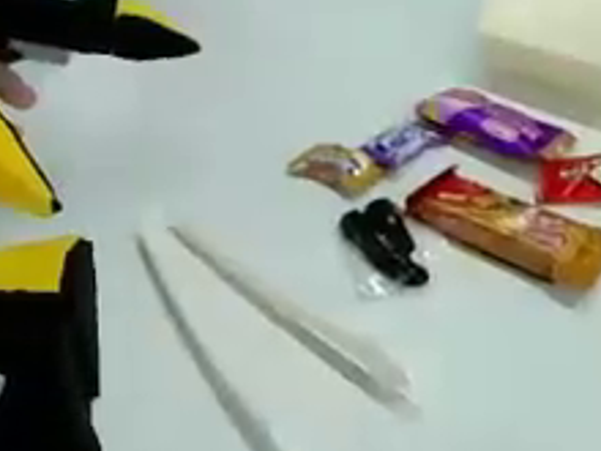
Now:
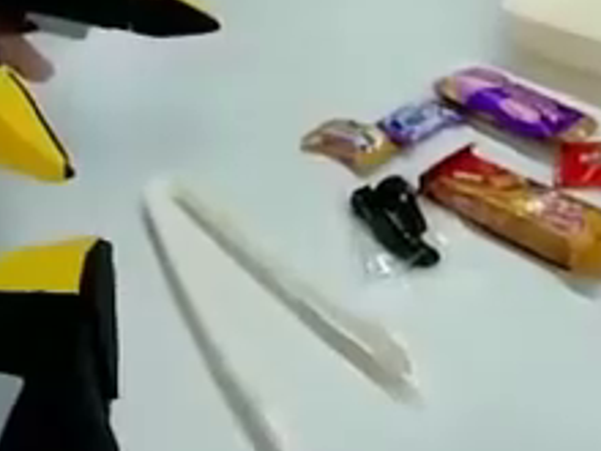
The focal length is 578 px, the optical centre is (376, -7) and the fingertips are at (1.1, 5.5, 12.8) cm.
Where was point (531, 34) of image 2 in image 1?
[508, 53]
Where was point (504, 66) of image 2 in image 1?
[482, 86]
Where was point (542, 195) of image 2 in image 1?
[524, 212]
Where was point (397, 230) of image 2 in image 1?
[387, 251]
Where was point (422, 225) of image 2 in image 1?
[410, 245]
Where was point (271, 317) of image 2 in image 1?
[269, 339]
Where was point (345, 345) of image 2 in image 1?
[343, 365]
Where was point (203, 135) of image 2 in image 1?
[188, 162]
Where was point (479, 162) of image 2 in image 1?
[462, 182]
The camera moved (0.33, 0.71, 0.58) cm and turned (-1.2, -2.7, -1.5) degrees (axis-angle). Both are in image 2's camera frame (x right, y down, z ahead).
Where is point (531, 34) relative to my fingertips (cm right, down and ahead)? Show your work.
In image 1: (508, 53)
Lens distortion: too large to triangulate
Estimated depth: about 32.2 cm
Right of the camera: about 8.9 cm
Down from the camera: about 2.3 cm
From the fingertips = (right, down, depth) - fingertips = (8.9, 2.3, 32.2) - (1.1, 5.5, 12.8) = (7.8, -3.2, 19.4) cm
Would the fingertips close on that exact spot? no
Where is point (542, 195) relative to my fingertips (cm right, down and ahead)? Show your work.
In image 1: (524, 212)
Lens distortion: too large to triangulate
Estimated depth: about 20.1 cm
Right of the camera: about 6.2 cm
Down from the camera: about 7.6 cm
From the fingertips = (right, down, depth) - fingertips = (6.2, 7.6, 20.1) - (1.1, 5.5, 12.8) = (5.1, 2.1, 7.3) cm
Would the fingertips close on that exact spot? no
